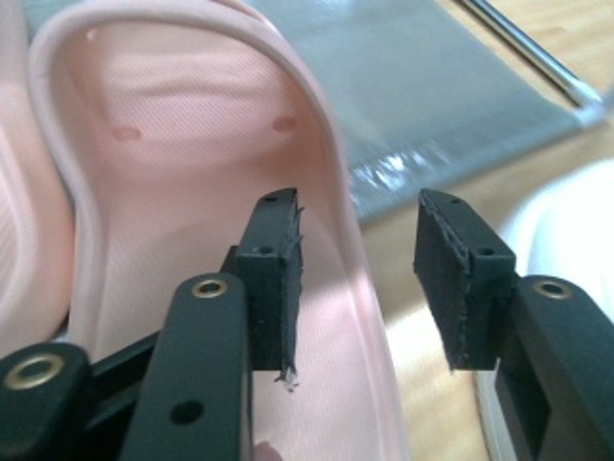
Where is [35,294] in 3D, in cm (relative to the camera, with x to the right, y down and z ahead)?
(-8.1, 1.9, 12.8)

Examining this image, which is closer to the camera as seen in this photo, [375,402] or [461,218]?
[461,218]

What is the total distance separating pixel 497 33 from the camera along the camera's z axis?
0.924 ft

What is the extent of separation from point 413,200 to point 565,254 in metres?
0.075

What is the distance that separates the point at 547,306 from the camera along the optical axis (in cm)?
6.7

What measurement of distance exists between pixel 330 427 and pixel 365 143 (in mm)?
139

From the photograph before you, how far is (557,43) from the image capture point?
281mm

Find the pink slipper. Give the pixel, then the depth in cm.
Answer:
[213,145], 16.7 cm

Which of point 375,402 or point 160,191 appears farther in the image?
point 160,191

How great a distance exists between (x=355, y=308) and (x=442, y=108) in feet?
0.499

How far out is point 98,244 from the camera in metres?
0.136

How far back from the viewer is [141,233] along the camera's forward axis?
14.1 centimetres

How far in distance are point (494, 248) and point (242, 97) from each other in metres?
0.128

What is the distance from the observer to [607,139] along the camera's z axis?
0.762 feet

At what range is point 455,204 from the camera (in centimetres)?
9.9

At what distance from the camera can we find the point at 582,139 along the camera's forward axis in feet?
0.755

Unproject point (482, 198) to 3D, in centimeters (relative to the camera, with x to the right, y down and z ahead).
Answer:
(8.7, -1.6, 20.0)

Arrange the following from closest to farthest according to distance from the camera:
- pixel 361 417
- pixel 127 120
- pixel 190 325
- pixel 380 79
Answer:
pixel 190 325
pixel 361 417
pixel 127 120
pixel 380 79
